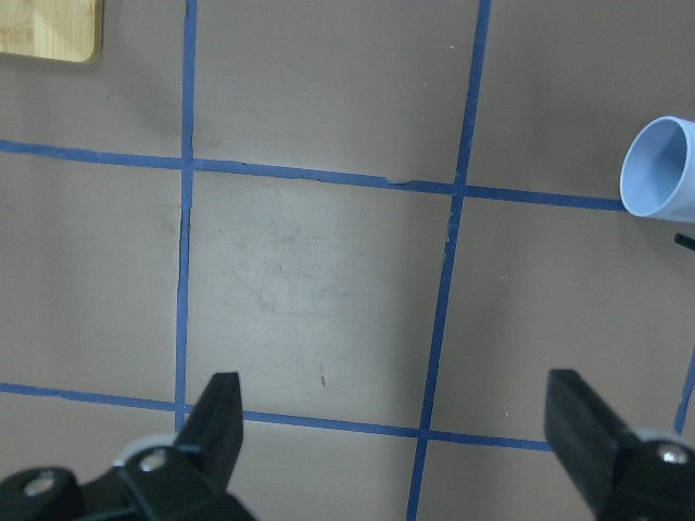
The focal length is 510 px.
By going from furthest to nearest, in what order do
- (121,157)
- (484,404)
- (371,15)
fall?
(484,404), (121,157), (371,15)

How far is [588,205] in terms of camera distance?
44.3 centimetres

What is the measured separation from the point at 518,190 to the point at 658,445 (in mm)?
361

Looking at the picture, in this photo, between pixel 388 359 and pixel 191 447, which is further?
pixel 388 359

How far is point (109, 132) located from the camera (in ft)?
1.457

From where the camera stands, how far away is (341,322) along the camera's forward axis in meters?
0.474

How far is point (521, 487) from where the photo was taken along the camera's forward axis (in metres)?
0.503

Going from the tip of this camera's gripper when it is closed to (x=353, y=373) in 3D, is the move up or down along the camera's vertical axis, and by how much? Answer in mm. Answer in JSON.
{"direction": "down", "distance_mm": 71}

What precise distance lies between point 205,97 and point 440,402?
13.79 inches

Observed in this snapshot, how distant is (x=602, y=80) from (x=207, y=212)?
0.355m

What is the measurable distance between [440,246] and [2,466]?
498 mm

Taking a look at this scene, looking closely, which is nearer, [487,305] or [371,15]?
[371,15]

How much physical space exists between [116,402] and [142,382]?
35 millimetres

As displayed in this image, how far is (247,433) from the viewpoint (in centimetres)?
50.2

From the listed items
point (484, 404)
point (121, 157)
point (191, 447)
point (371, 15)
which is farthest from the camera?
point (484, 404)

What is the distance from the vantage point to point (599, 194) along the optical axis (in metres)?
0.441

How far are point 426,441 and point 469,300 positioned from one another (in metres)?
0.148

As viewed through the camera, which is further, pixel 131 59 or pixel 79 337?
pixel 79 337

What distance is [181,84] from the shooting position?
43.3 centimetres

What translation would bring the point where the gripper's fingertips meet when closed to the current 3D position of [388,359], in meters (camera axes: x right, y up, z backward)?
(0.019, -0.057, -0.321)

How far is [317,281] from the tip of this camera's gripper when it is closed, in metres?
0.311

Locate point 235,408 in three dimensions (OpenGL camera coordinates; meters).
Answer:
(-0.033, -0.041, -0.138)

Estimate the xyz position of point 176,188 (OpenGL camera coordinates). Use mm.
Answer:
(-160, 63, -452)

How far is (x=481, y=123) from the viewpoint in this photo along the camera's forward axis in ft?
1.414

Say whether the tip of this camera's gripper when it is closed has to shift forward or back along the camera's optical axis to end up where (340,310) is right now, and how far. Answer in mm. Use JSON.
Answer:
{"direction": "forward", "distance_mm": 312}

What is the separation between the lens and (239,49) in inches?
16.75

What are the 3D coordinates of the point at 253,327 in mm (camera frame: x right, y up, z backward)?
(-96, -64, -478)
